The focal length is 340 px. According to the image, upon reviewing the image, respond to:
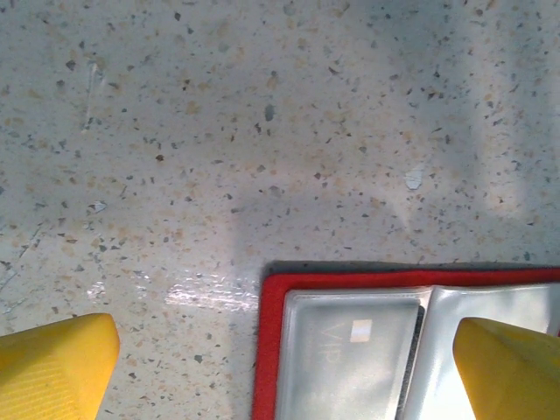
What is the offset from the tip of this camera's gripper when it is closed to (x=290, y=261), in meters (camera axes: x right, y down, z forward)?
(0.003, -0.013, 0.045)

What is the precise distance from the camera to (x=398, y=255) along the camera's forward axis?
0.478ft

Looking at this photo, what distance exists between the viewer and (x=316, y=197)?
13.2 cm

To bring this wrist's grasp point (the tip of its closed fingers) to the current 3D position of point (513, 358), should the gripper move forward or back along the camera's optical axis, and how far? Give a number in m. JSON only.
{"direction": "back", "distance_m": 0.022}

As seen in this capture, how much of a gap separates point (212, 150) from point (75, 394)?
0.262ft

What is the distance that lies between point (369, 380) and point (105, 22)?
0.592 feet

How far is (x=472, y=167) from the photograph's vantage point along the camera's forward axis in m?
0.139

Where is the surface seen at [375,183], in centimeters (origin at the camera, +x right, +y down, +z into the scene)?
(3.8, -1.0, 13.4)

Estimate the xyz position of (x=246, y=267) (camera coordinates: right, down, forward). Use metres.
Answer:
(-0.013, 0.023, 0.136)

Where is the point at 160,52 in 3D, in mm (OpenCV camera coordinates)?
(-38, -50, 109)

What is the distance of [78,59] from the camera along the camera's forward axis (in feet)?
0.347

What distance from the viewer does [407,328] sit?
6.13 inches

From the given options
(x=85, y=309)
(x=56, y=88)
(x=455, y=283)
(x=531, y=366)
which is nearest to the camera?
(x=531, y=366)

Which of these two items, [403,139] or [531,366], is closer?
[531,366]

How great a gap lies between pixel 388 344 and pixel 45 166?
0.157 m

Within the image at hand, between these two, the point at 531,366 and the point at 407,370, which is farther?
the point at 407,370

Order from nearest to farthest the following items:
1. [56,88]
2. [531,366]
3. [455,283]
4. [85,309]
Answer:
[531,366] → [56,88] → [85,309] → [455,283]

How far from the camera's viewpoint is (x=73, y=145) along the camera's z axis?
11.3 centimetres

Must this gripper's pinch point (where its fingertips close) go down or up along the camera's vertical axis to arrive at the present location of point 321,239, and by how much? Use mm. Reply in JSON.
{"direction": "up", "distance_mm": 22}

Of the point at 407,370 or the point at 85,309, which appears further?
the point at 407,370

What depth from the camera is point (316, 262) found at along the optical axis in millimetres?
140

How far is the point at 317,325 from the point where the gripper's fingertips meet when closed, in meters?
0.059

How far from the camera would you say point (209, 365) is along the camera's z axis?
0.147 meters

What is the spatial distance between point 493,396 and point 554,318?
4.85 inches

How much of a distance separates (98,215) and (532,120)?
173mm

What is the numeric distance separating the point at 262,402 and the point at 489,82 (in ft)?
0.544

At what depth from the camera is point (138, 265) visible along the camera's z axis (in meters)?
0.128
